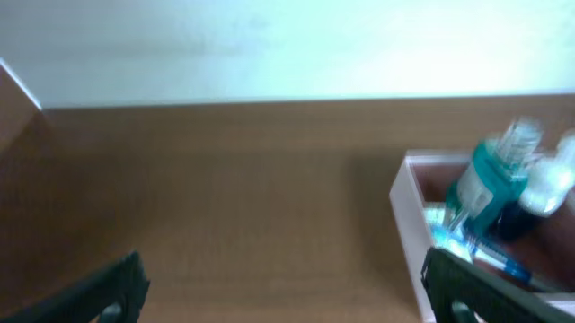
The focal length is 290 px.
Seen from the camera, pixel (454, 91) lies at a depth of 0.634 m.
Comparing how far pixel (352, 13) and pixel (243, 114) are from the camera, the nearer is pixel (352, 13).
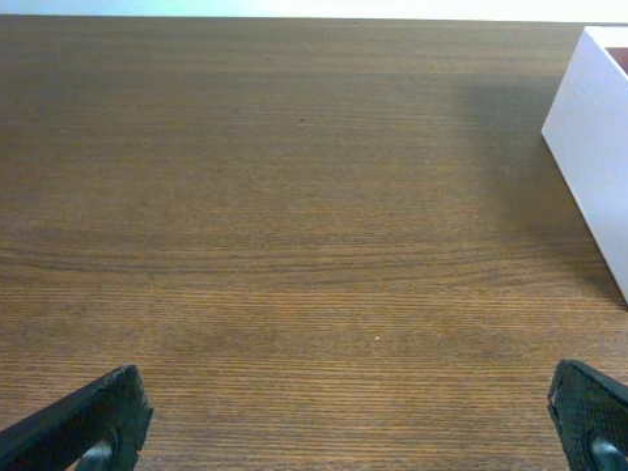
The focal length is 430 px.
Seen from the camera, pixel (424, 378) lies at a depth of 0.224 m.
